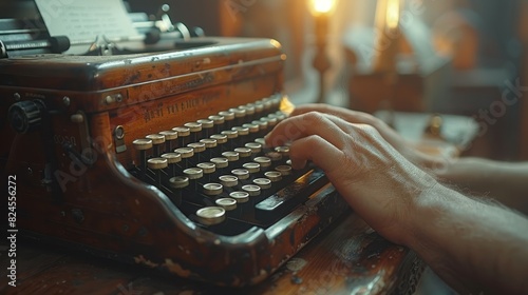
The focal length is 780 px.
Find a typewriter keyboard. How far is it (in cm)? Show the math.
Pixel: (226, 169)
Edges: (139, 156), (325, 183)
Size in pixels = √((325 - 139)² + (183 - 156)²) = 188 px
True size ≈ 18.2 cm
Distance from the camera = focal length × true size / size in pixels = 780 × 18.2 / 188 = 75.5 cm
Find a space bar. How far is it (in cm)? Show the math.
Pixel: (293, 193)
Edges: (257, 213), (324, 175)
Size in pixels = √((324 - 257)² + (213 - 175)²) = 77 px
True size ≈ 7.4 cm
Distance from the camera = focal length × true size / size in pixels = 780 × 7.4 / 77 = 75.0 cm
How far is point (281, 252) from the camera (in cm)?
66.4
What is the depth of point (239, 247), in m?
0.63
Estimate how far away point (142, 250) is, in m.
0.67
